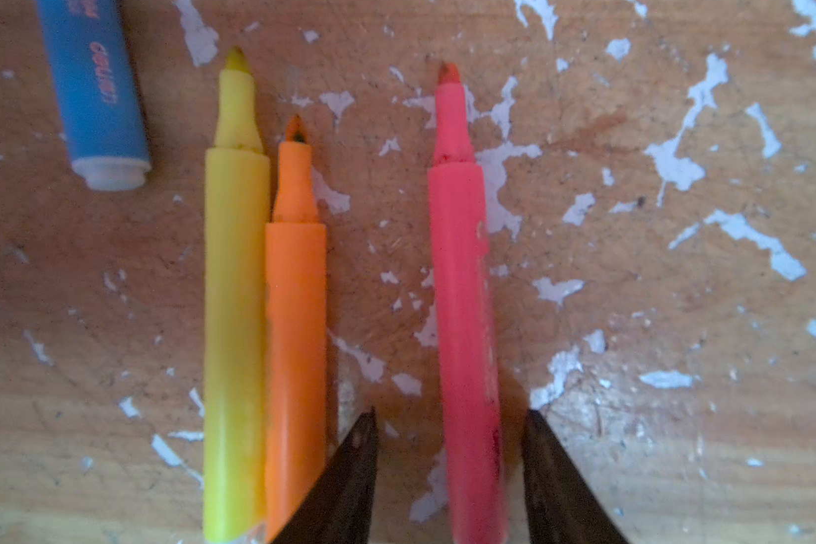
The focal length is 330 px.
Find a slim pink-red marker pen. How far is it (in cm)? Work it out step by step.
Pixel: (461, 288)
Edges: (435, 308), (492, 305)
Apparent size = sqrt((492 - 435)^2 + (308 - 305)^2) = 57 px
True size ≈ 1.5 cm
Distance = focal length * true size / apparent size = 330 * 1.5 / 57 = 8.7 cm
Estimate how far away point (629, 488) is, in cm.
9.9
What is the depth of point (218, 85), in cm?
9.6
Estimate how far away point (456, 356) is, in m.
0.09
